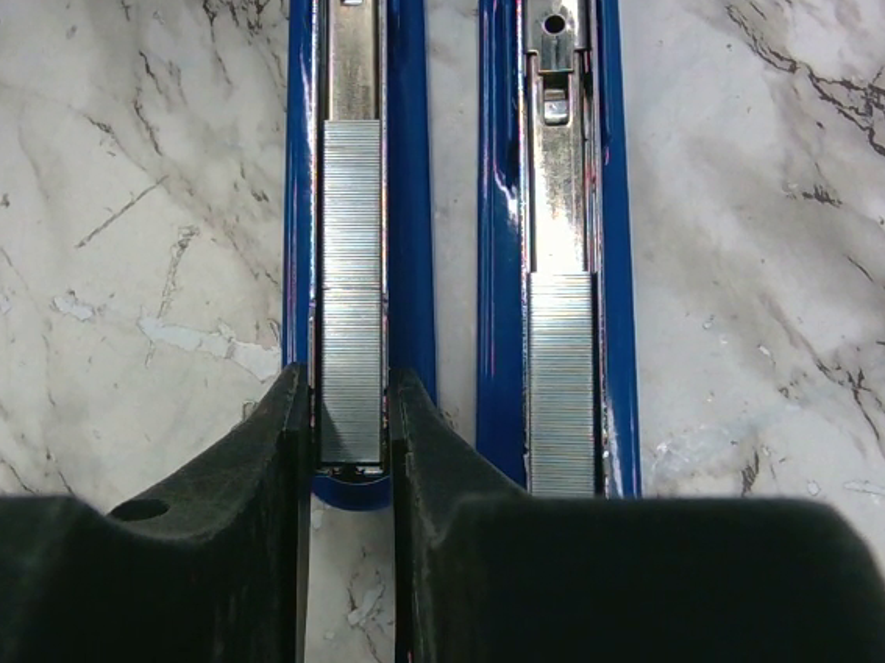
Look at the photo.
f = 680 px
[INFO] object length the ribbed silvery staple strip at pixel (x=351, y=138): 68 mm
[INFO] width of the ribbed silvery staple strip at pixel (x=351, y=138): 12 mm
